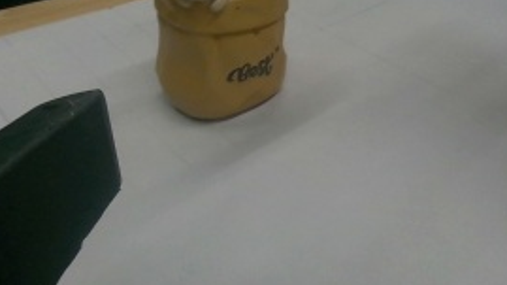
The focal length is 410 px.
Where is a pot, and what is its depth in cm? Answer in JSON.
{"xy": [223, 36], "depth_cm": 22.4}
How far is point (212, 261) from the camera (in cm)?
18.4
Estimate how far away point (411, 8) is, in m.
0.412
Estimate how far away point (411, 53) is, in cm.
34.2
